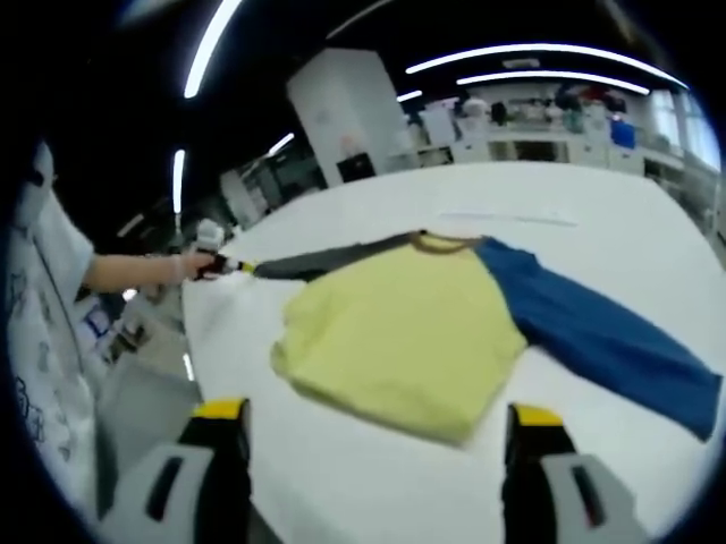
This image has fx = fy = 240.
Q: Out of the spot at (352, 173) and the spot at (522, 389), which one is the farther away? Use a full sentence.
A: Looking at the spot at (352, 173) and the spot at (522, 389), the one further back is the spot at (352, 173).
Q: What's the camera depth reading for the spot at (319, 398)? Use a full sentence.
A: Measured from the camera, the spot at (319, 398) is 233 mm away.
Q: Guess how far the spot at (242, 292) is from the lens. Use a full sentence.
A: The distance from the camera to the spot at (242, 292) is 559 mm.
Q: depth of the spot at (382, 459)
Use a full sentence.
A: The estimated depth of the spot at (382, 459) from the camera is 160 mm.
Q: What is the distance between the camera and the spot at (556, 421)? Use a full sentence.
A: From the viewpoint of this photo, the spot at (556, 421) is 70 mm away.
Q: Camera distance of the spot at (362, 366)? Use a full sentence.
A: The spot at (362, 366) sits 236 mm from the camera.
